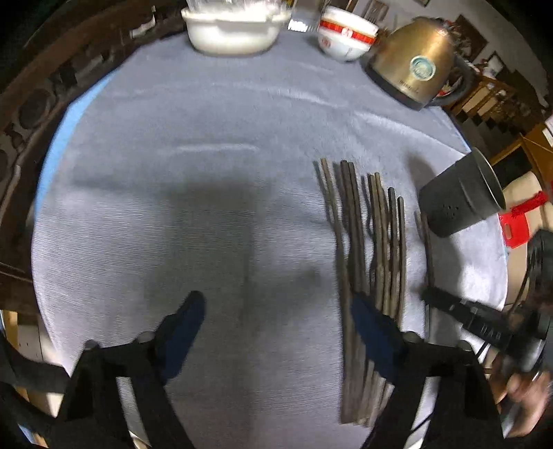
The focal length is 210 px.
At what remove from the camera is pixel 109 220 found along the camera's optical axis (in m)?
0.127

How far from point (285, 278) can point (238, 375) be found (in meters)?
0.075

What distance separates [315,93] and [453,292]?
0.291 meters

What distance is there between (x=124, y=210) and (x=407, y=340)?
0.192 meters

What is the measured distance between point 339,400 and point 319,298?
86mm

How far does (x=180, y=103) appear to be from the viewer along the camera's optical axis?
0.176 m

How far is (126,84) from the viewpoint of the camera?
175 mm

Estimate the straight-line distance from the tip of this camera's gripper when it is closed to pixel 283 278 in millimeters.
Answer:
15

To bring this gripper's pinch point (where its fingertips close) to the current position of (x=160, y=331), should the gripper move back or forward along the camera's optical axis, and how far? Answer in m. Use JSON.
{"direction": "back", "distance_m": 0.058}

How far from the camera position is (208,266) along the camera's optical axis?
0.135 meters

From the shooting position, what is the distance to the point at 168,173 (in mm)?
149

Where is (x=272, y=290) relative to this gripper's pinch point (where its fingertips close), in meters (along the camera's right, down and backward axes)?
(-0.002, 0.001, -0.008)

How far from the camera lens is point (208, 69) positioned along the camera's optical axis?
20.6cm

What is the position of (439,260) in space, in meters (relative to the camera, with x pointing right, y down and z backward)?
(0.176, 0.025, -0.177)

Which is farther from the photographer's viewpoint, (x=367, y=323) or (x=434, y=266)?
(x=434, y=266)

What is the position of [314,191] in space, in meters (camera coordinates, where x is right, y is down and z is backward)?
(0.032, -0.038, -0.169)

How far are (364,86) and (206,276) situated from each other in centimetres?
35.7

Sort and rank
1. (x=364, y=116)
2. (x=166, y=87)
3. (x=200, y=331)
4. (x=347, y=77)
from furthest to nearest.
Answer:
1. (x=347, y=77)
2. (x=364, y=116)
3. (x=166, y=87)
4. (x=200, y=331)

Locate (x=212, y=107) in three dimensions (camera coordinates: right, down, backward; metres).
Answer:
(-0.064, -0.132, -0.180)

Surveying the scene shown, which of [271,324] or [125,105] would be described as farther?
[125,105]

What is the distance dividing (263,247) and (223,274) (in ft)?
0.107

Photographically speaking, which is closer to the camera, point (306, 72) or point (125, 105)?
point (125, 105)

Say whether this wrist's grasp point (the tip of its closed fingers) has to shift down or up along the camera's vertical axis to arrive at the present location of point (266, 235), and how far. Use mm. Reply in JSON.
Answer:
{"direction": "up", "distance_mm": 36}

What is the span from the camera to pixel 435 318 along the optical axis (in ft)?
0.515

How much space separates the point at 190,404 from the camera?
0.102 m

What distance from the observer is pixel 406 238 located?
6.87 inches

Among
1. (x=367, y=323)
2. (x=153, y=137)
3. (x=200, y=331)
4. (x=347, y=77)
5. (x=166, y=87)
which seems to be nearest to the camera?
(x=367, y=323)
